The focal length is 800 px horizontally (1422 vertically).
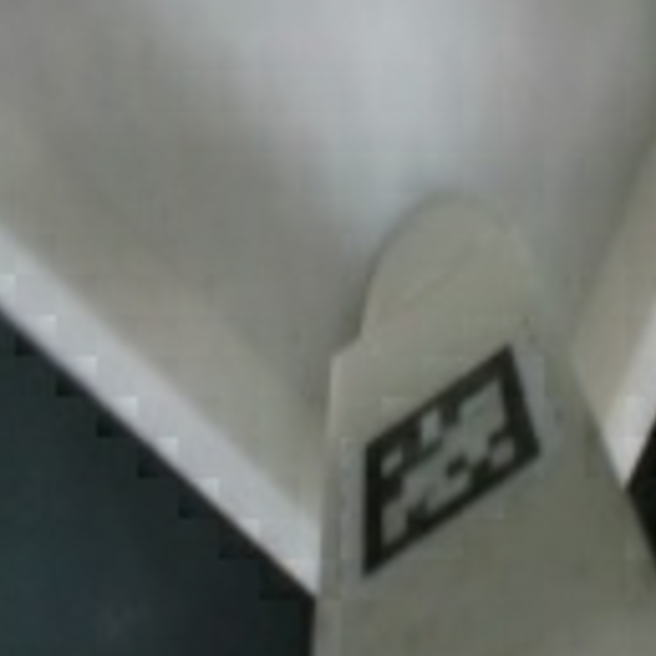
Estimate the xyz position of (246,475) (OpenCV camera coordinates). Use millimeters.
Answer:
(-13, 13, 131)

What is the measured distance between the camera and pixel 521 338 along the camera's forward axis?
9.8 cm

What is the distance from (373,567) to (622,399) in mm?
58

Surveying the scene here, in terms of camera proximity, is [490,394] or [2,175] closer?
[490,394]

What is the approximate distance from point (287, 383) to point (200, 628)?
0.118 ft

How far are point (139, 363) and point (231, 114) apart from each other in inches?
1.25

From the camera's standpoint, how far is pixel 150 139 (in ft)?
0.482

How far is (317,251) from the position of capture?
0.149 m

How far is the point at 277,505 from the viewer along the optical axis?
133 millimetres

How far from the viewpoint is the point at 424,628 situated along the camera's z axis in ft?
0.235

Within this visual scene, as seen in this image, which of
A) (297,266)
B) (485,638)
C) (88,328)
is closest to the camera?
(485,638)

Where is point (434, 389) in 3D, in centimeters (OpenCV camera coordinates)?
(1.3, 0.4, 10.1)

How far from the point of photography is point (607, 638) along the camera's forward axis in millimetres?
60

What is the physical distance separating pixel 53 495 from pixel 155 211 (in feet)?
0.130

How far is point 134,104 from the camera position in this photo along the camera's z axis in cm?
14.6

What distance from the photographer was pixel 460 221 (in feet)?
0.474

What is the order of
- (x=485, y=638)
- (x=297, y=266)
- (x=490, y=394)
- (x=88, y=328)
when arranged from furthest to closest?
(x=297, y=266)
(x=88, y=328)
(x=490, y=394)
(x=485, y=638)

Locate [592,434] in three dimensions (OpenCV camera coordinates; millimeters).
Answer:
(26, 6, 77)

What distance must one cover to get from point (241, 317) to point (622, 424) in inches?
2.73

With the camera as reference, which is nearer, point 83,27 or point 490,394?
point 490,394

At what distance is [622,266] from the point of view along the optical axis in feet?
0.453

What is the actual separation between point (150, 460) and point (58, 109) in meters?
0.040

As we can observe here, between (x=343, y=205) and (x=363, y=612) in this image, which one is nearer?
(x=363, y=612)
